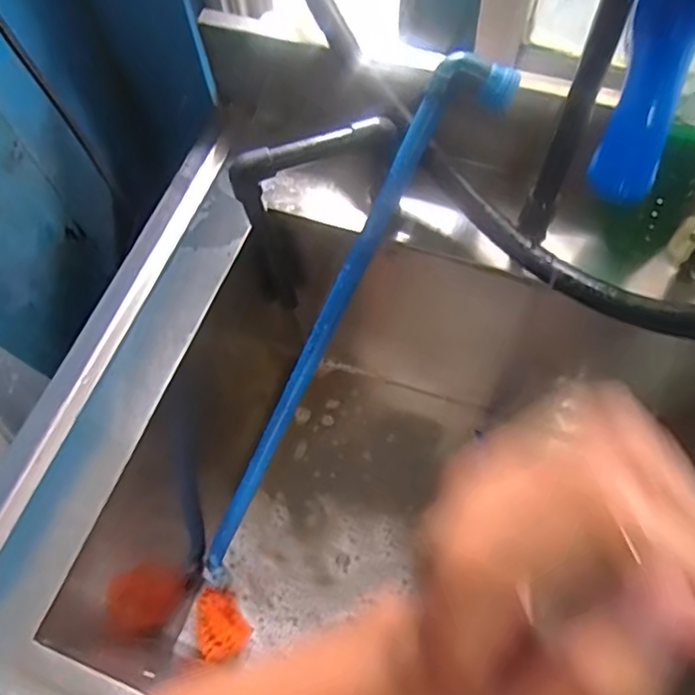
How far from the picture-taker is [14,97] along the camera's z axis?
1.959 ft

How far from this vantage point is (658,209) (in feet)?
1.750

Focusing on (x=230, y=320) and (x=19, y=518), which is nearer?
(x=19, y=518)

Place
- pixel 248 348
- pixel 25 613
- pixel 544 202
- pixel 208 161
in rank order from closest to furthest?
1. pixel 25 613
2. pixel 544 202
3. pixel 208 161
4. pixel 248 348

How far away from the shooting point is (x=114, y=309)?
563 millimetres

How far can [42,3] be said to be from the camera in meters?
0.635

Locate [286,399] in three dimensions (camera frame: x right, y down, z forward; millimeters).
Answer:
(-65, 56, 650)

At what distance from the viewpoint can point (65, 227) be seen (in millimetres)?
727

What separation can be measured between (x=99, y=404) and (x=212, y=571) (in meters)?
0.318

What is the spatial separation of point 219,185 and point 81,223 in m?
0.228

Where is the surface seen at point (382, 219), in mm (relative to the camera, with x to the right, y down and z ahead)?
(33, -118, 561)

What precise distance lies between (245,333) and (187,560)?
0.291 m

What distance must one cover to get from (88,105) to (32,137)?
4.50 inches

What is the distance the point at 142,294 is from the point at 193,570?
0.376 m

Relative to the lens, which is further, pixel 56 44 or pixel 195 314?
pixel 56 44

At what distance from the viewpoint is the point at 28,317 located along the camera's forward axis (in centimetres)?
71.5

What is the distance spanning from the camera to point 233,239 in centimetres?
59.1

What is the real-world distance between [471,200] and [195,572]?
556 mm

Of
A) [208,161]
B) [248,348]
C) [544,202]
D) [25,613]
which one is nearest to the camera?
[25,613]

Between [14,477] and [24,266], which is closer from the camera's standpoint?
[14,477]

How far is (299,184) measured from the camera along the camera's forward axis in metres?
0.623

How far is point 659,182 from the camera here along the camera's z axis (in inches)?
20.38

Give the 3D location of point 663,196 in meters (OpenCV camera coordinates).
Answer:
(0.270, -0.129, 0.520)
